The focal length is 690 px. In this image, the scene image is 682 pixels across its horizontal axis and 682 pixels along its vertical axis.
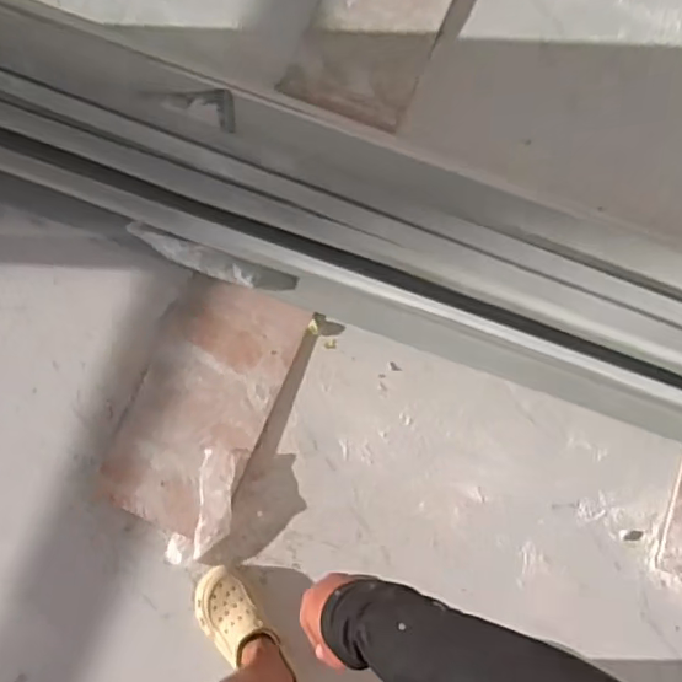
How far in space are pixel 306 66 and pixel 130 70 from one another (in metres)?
0.389

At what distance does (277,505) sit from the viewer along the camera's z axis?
4.471ft

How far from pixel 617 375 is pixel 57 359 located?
45.06 inches

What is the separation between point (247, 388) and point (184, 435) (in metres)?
0.159

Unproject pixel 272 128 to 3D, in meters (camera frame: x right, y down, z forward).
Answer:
(-0.144, -0.423, 1.447)

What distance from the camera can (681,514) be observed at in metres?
1.435

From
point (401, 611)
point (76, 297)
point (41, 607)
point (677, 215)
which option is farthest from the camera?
point (677, 215)

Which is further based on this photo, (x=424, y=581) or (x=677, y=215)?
(x=677, y=215)

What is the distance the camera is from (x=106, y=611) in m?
1.282

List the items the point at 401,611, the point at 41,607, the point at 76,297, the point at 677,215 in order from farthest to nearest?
the point at 677,215 → the point at 76,297 → the point at 41,607 → the point at 401,611

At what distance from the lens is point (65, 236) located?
1410 mm

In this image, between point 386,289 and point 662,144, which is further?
point 662,144

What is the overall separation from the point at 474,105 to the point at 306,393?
2.473ft

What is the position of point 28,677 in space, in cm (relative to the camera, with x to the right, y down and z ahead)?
(-60.7, 65.5, 123.7)

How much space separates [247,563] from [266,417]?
29.4cm

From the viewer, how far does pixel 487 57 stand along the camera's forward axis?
165.4 cm

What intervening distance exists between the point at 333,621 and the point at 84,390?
0.972 meters

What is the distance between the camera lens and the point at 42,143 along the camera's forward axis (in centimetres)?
140.3

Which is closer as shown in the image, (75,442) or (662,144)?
(75,442)

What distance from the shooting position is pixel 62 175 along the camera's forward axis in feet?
4.610

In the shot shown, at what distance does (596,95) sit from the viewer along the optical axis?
66.48 inches

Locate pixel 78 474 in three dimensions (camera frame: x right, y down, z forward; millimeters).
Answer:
(-527, 268, 1324)

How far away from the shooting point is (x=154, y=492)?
52.27 inches
